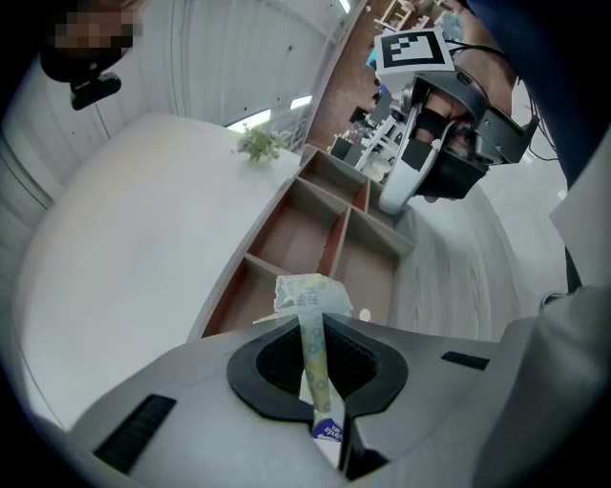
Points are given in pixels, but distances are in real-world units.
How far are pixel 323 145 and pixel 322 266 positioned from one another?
451.5cm

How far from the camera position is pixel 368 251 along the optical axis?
0.603 meters

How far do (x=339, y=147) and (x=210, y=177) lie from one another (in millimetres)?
2634

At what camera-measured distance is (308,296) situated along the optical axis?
0.106m

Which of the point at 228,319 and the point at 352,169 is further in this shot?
the point at 352,169

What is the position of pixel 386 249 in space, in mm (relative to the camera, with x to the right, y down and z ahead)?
(341, 34, 603)

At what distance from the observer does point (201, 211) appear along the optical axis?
44.3 centimetres

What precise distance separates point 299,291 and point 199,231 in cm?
48.3

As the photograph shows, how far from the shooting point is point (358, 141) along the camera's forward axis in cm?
228.3

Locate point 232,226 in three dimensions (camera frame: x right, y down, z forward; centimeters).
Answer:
(-26.9, -5.3, 46.1)

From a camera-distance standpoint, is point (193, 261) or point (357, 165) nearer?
point (193, 261)

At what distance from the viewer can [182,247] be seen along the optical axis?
37.6 centimetres

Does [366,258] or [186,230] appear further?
[366,258]

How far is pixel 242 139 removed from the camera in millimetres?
493

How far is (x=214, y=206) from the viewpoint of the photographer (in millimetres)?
467

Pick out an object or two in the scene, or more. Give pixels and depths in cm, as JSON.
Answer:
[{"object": "pack", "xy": [311, 315], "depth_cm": 9.8}]

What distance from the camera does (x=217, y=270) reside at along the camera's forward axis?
0.389 m

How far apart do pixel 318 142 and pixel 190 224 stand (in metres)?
4.542
